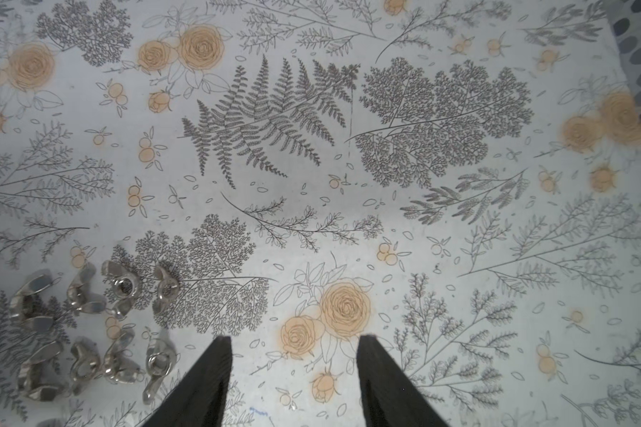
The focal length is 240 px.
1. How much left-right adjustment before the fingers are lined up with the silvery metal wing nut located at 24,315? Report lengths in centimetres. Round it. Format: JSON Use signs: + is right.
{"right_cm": -20}
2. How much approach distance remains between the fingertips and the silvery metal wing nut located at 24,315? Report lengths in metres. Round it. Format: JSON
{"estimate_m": 0.06}
